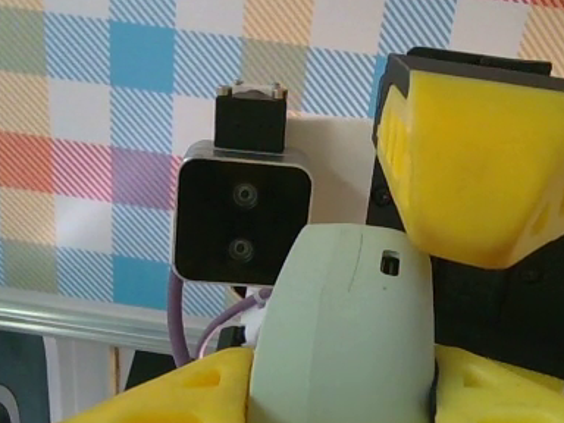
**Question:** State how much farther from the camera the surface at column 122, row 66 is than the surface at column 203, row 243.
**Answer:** 59.2cm

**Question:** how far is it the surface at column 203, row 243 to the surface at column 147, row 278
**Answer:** 75.4cm

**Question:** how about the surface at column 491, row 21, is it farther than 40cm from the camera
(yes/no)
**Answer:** yes

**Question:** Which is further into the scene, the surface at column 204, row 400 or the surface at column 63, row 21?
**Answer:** the surface at column 63, row 21

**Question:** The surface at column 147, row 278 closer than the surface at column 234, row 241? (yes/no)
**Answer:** no

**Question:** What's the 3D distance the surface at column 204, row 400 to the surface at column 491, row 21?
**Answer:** 70.6cm

